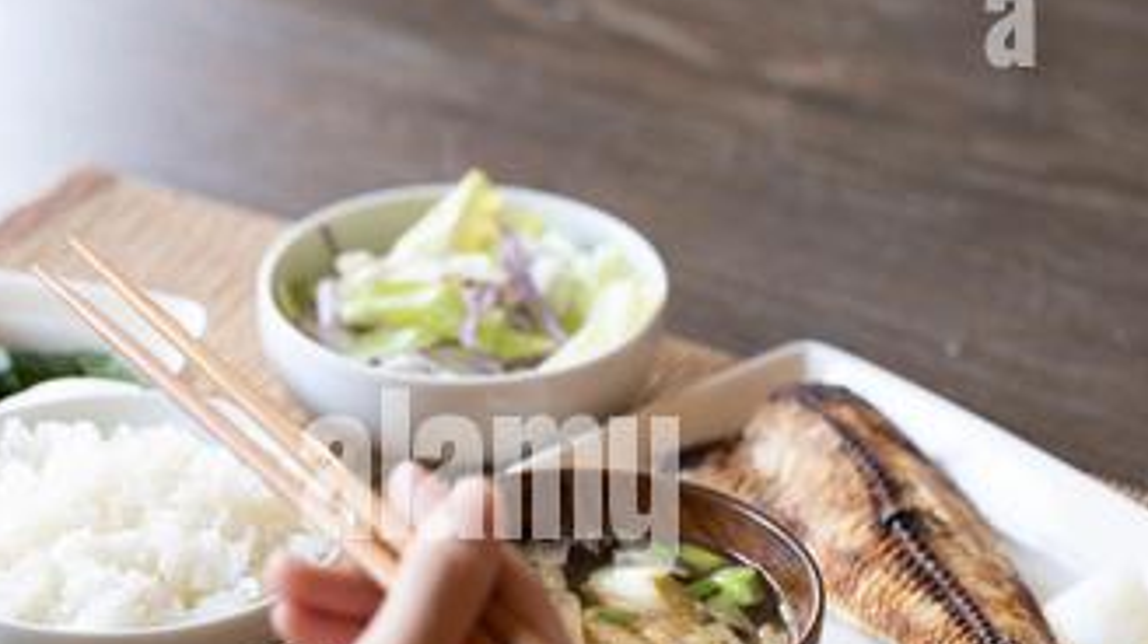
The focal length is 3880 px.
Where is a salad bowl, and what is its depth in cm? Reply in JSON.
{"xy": [498, 383], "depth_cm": 126.4}
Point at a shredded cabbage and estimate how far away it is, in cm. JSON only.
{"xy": [477, 292], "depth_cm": 132.2}
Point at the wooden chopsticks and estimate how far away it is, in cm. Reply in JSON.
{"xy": [341, 505], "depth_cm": 103.9}
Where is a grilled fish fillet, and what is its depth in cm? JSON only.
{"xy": [901, 551], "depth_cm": 118.6}
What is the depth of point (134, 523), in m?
1.172
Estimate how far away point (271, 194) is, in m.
1.478
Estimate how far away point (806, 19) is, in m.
1.650
